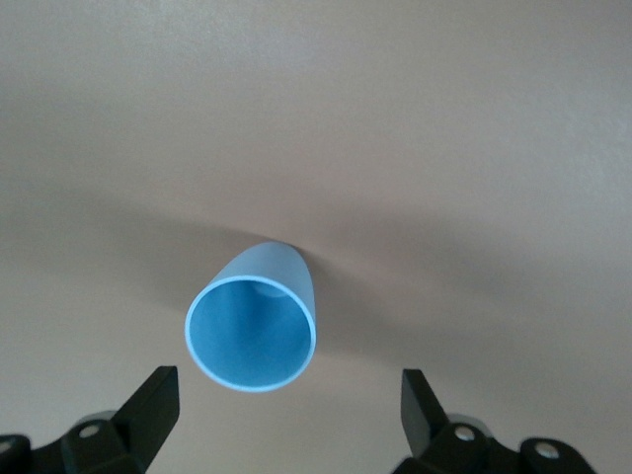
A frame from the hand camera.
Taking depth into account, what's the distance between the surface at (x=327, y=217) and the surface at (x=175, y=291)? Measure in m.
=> 0.15 metres.
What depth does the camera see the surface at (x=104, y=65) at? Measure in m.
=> 0.28 metres.
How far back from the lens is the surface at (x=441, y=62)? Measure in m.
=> 0.27 metres.
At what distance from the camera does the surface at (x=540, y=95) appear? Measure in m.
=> 0.27 metres.
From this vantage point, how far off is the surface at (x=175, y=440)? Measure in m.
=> 0.39 metres.
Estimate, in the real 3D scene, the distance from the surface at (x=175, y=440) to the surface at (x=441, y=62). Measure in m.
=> 0.42 metres.
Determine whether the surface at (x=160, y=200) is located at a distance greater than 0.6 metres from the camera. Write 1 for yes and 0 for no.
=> 0
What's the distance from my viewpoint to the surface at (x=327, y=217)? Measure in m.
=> 0.31 metres.
